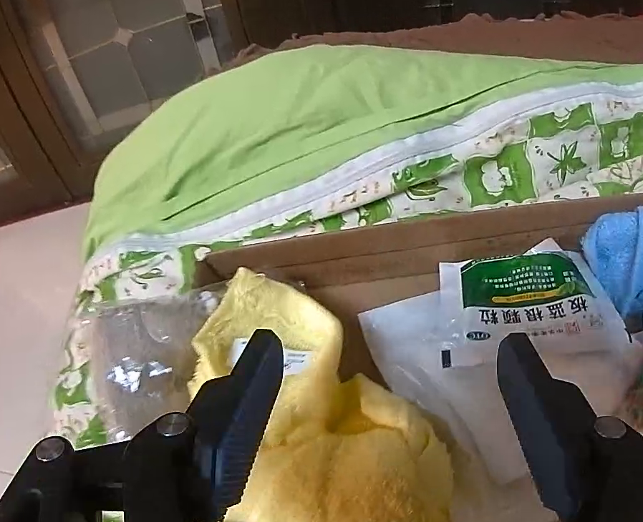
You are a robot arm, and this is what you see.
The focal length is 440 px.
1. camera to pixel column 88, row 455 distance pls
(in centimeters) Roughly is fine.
8 centimeters.
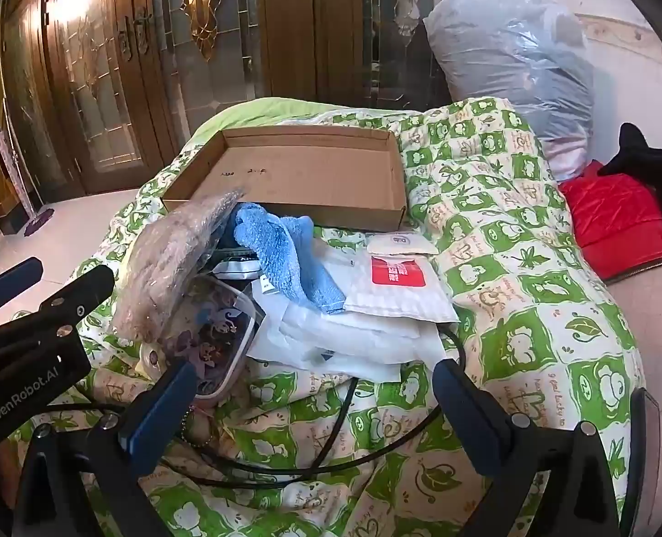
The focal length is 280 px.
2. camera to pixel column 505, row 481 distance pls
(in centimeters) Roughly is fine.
4 centimeters.
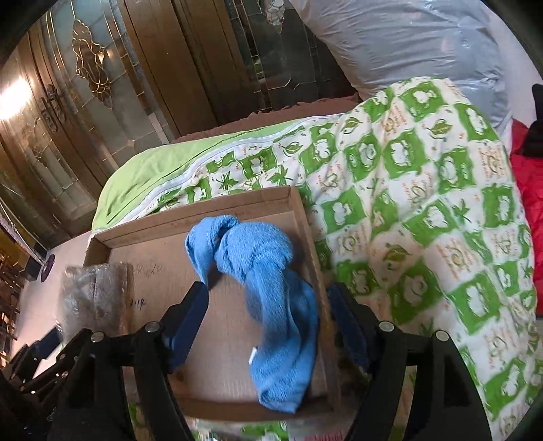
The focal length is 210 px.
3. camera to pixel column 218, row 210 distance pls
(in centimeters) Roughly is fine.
22 centimeters.
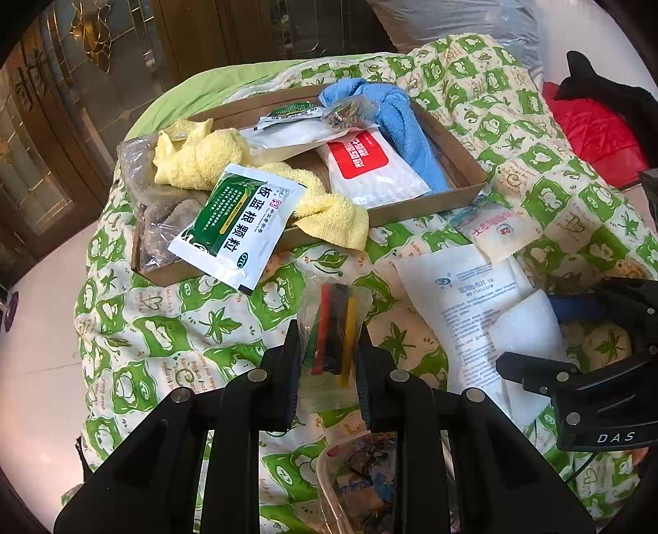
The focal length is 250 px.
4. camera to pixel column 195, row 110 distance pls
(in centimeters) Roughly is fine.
29 centimeters.
